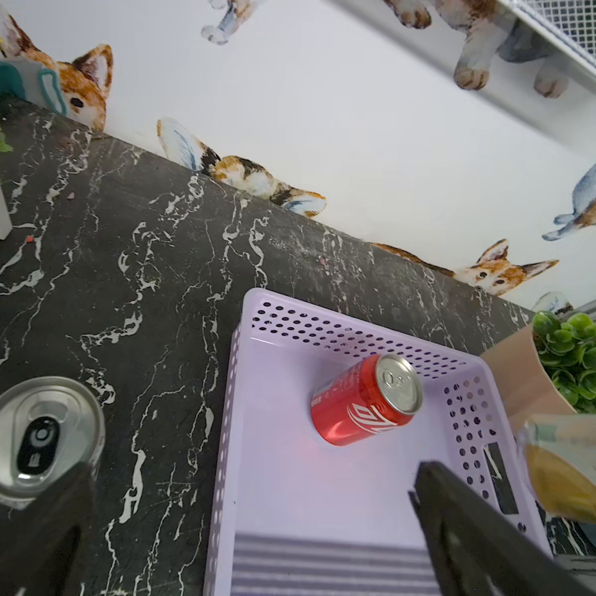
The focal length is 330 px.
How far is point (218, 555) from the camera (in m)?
0.223
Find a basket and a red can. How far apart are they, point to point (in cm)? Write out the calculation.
Basket: at (315, 528), depth ≈ 32.8 cm
Red can: at (371, 400), depth ≈ 30.7 cm
Difference across the image ≈ 13.4 cm
Depth difference = 32.8 − 30.7 = 2.1 cm
Total distance = √(difference across the image² + depth difference²) = √(13.4² + 2.1²) = 13.6 cm
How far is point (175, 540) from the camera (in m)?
0.282
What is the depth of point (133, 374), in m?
0.336
